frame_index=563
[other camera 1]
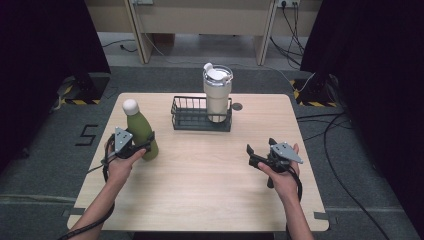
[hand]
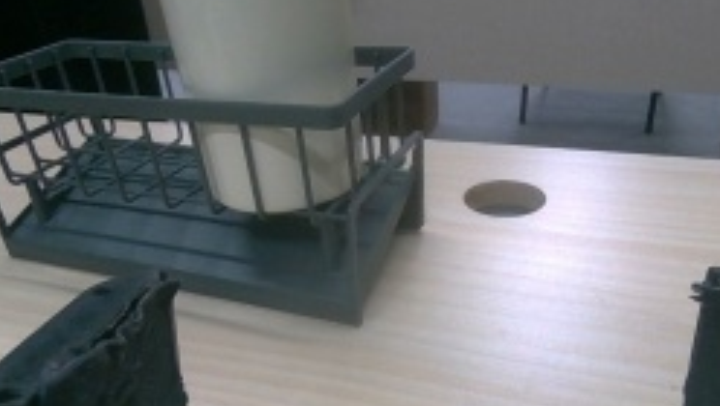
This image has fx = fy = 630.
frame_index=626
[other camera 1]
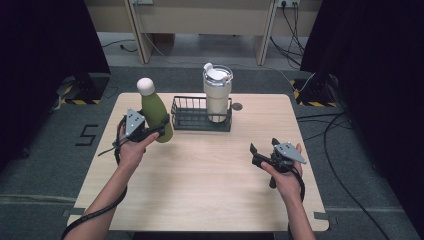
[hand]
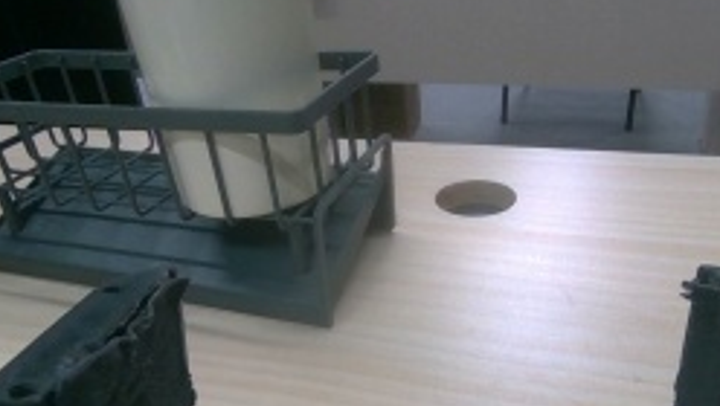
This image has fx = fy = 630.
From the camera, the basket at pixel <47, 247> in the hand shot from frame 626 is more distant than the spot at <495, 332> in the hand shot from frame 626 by 7.8 centimetres.
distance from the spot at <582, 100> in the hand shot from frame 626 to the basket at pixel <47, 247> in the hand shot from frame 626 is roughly 233.8 centimetres
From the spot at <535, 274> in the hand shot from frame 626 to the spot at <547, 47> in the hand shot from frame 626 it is 133.8 centimetres.
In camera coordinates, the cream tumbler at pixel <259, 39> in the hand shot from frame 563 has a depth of 25.6 centimetres.
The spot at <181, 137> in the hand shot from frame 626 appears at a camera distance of 28.0 centimetres.
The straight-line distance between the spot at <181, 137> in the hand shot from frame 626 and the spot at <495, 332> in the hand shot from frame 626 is 16.3 centimetres.
